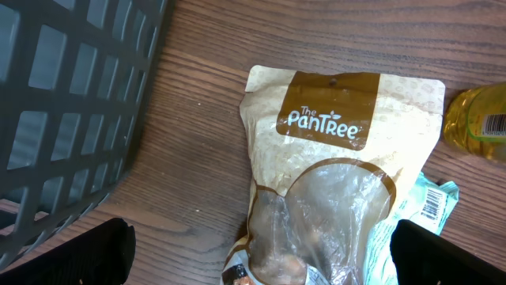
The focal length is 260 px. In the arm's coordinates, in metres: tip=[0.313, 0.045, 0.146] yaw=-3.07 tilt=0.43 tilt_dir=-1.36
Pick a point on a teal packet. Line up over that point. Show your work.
Teal packet: at (433, 207)
Going straight down, the gripper lands at: (262, 181)
Error right in the picture ≈ 0.145 m
Error up in the picture ≈ -0.023 m
Picture right, in the arm's axes = (cos(yaw), sin(yaw)) = (cos(-3.07), sin(-3.07)) = (-0.997, -0.072)
Picture up, in the arm's axes = (-sin(yaw), cos(yaw)) = (0.072, -0.997)
Move = error right × picture right + error up × picture up = 0.145 × (-0.997, -0.072) + (-0.023) × (0.072, -0.997) = (-0.146, 0.012) m
New position = tip + move = (0.313, 0.045) + (-0.146, 0.012) = (0.167, 0.057) m
Length of the move = √((-0.146)² + 0.012²) = 0.146 m
Already lined up (within 0.02 m)? 0.146 ≥ 0.02, so no
